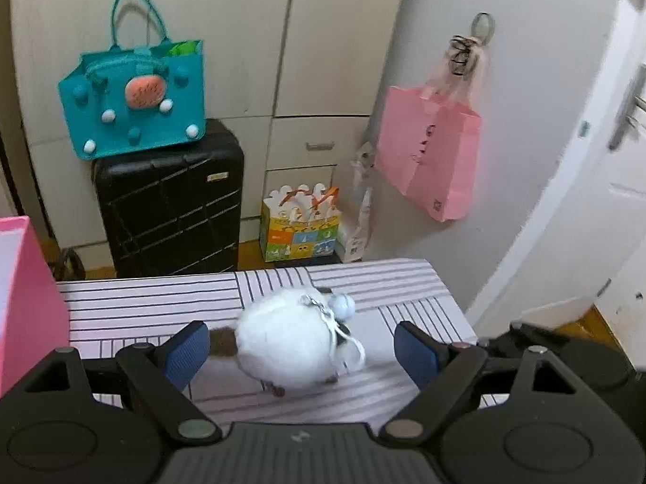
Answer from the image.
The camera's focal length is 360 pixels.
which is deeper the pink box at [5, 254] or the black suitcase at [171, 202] The black suitcase.
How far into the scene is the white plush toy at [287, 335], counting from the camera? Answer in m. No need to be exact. Roughly 0.22 metres.
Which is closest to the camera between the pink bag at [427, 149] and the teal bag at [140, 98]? The teal bag.
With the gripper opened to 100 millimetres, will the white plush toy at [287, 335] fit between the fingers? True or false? True.
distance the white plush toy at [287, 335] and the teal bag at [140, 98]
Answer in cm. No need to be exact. Roughly 57 centimetres.
